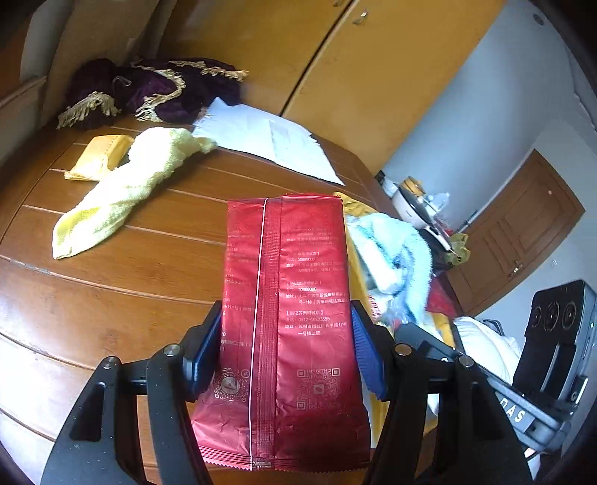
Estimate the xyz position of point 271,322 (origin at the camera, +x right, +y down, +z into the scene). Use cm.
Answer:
(-0.8, 3.7, 10.6)

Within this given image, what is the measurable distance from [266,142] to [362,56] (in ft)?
1.314

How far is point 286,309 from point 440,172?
1.977 m

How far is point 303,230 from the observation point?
13.8 centimetres

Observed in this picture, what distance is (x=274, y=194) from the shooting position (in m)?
0.314

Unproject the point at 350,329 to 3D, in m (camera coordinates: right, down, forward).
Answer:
(0.031, 0.041, 0.105)

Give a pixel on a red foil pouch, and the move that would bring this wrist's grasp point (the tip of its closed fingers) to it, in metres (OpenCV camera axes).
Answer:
(283,316), offset (-0.002, 0.000, -0.022)

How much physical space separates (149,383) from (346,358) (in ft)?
0.278

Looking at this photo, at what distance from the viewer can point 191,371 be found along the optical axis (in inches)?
2.71

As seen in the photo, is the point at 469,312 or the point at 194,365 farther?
the point at 469,312

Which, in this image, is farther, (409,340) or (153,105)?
(153,105)

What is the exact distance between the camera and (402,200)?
111.0 centimetres

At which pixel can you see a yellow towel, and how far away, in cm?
[122, 190], 16.7 cm

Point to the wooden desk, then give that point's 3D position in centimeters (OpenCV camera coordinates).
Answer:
(112, 269), at (-13.9, 1.9, 14.4)

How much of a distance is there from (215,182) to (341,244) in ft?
0.651

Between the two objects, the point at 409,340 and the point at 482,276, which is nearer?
the point at 409,340

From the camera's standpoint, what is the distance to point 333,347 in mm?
100

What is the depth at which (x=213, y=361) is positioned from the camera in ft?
0.292

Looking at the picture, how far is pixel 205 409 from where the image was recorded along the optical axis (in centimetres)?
8.3

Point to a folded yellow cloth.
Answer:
(97, 152)

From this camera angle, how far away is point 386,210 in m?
0.506
